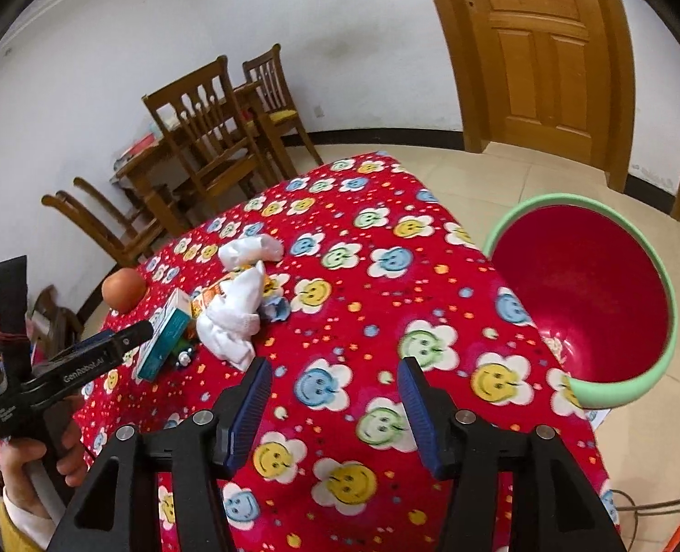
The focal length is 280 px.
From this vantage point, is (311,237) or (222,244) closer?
(311,237)

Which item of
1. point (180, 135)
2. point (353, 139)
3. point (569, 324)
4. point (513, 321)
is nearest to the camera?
point (513, 321)

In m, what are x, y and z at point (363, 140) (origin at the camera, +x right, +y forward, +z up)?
(0.171, 1.878, 0.986)

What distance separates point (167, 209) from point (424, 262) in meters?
1.23

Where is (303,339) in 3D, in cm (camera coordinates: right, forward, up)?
(-2.8, 20.8, -4.8)

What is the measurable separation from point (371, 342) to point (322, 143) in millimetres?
2285

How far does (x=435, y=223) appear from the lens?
0.811 ft

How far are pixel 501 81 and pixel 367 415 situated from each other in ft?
5.77

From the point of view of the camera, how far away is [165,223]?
1.08m

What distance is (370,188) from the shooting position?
0.33 meters

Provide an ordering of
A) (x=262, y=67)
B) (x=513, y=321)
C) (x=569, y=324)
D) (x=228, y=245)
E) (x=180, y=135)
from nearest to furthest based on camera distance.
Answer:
1. (x=513, y=321)
2. (x=228, y=245)
3. (x=569, y=324)
4. (x=180, y=135)
5. (x=262, y=67)

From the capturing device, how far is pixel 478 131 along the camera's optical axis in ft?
4.33

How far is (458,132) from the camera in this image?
138.3cm

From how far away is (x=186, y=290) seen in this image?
0.32 metres

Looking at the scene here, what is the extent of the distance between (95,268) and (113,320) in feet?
7.37

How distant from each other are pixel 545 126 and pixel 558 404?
5.598 feet

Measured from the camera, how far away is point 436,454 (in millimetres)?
62

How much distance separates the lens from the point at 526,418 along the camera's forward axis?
0.12 meters

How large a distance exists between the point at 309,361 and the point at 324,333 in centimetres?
2.5

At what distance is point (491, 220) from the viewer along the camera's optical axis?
101.3 centimetres

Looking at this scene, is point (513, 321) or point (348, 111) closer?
point (513, 321)

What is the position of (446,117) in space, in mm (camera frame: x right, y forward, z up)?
(615, 1367, 926)

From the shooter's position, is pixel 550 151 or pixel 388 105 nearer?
pixel 550 151
